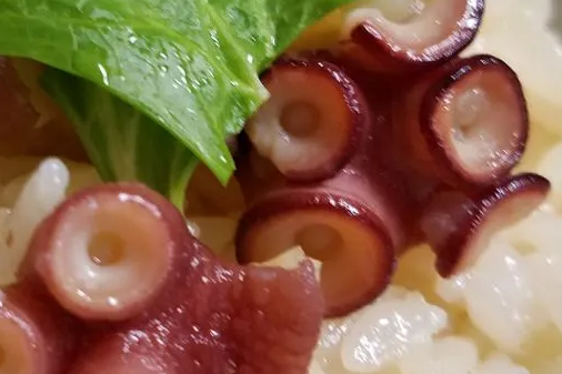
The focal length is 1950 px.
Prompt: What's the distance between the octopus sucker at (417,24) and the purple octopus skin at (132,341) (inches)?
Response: 1.7 in

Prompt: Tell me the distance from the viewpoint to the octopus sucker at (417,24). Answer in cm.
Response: 17.8 cm

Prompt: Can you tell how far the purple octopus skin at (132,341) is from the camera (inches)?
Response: 6.1 in

